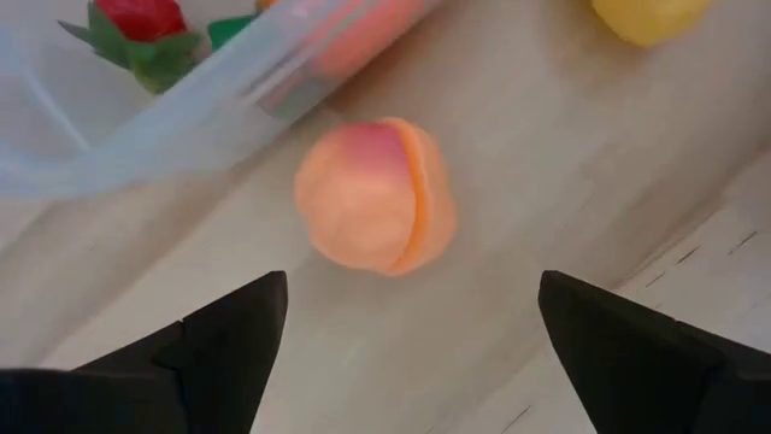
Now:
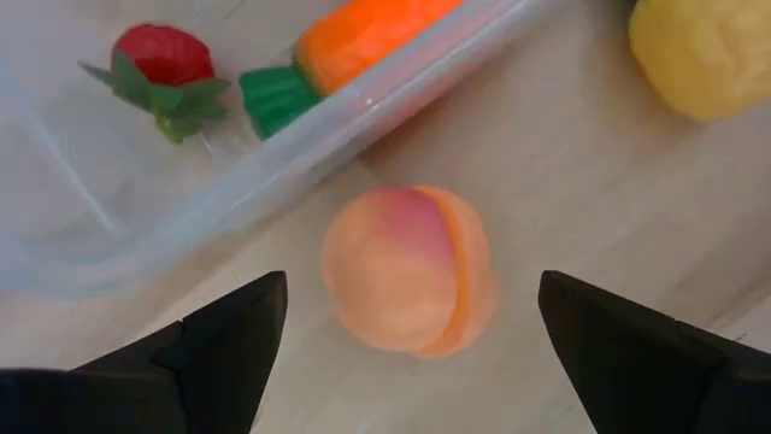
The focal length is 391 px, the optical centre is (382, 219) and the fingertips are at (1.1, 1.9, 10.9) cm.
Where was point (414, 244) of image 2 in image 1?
[376, 169]
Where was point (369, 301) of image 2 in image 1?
[337, 225]
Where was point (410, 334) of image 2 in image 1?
[375, 253]
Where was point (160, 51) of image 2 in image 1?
[133, 7]
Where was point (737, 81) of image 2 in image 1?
[665, 2]
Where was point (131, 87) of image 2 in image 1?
[109, 44]
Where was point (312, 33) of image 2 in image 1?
out of view
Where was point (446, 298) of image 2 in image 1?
[406, 217]
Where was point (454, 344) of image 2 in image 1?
[417, 261]
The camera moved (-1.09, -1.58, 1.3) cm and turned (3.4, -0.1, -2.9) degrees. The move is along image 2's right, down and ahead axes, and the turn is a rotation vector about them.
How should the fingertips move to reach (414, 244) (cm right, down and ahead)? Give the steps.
Match in image 1: (376, 169)
Lens distortion: small
Corrected for the turn = (376, 169) rotated by (-3.4, 0.1, 2.9) degrees = (379, 192)
Parallax in y = 192 - 244 = -52 px
Pixels from centre = 192 - 219 = -27 px
Depth = (focal length · move down - pixels from centre · move ahead) / parallax = (391 · (-1.58) - (-27) · 1.3) / (-52) = (-617.78 - (-35.1)) / (-52) = -582.68 / (-52) = 11.2 cm
Right of the camera = (x - centre x) · depth / focal length = (414 - 382) · 11.2 / 391 = 0.9 cm
Down from the camera = (y - centre y) · depth / focal length = (244 - 219) · 11.2 / 391 = 0.7 cm
Offset = (right, down, depth) - fingertips = (0.9, 0.7, 11.2) - (1.1, 1.9, 10.9) = (-0.2, -1.2, 0.3) cm
Is that point where the fingertips would close? maybe
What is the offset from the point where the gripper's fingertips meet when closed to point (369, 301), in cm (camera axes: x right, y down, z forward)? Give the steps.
Match in image 1: (337, 225)
Lens distortion: small
Corrected for the turn = (337, 225) rotated by (-3.4, 0.1, 2.9) degrees = (337, 246)
Parallax in y = 246 - 301 = -55 px
Pixels from centre = 246 - 219 = 27 px
Depth = (focal length · move down - pixels from centre · move ahead) / parallax = (391 · (-1.58) - 27 · 1.3) / (-55) = (-617.78 - 35.1) / (-55) = -652.88 / (-55) = 11.9 cm
Right of the camera = (x - centre x) · depth / focal length = (369 - 382) · 11.9 / 391 = -0.4 cm
Down from the camera = (y - centre y) · depth / focal length = (301 - 219) · 11.9 / 391 = 2.5 cm
Offset = (right, down, depth) - fingertips = (-0.4, 2.5, 11.9) - (1.1, 1.9, 10.9) = (-1.5, 0.6, 1.0) cm
Is that point where the fingertips would close? maybe
